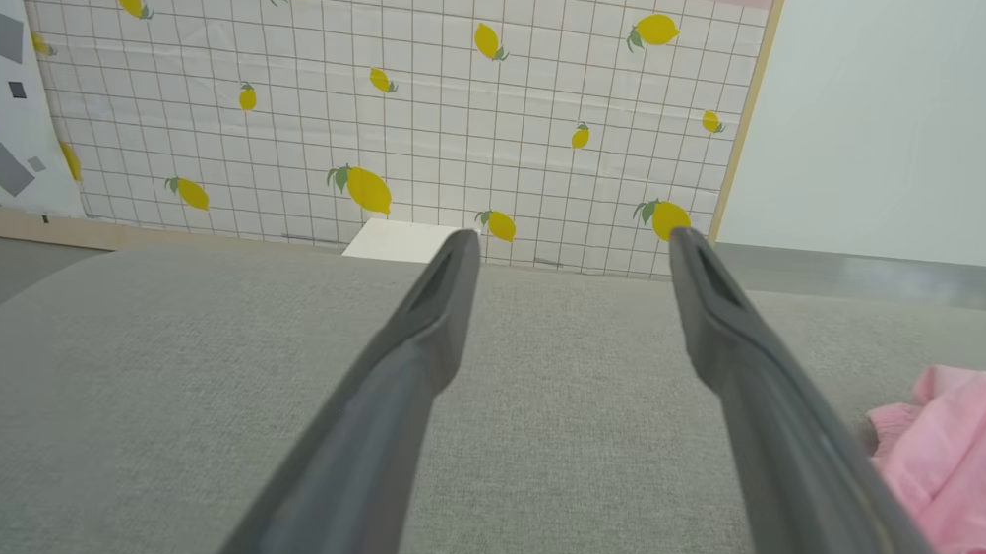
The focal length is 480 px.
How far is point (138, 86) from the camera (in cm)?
81.9
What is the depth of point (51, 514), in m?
0.200
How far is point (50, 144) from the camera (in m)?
0.863
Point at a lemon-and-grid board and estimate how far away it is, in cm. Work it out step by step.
Pixel: (304, 88)
Edges: (43, 66), (734, 140)
Apparent span = √((734 - 43)² + (140 - 66)²) = 695 px
Actual span ≈ 124.3 cm
Depth = focal length × actual span / apparent span = 480 × 124.3 / 695 = 85.8 cm
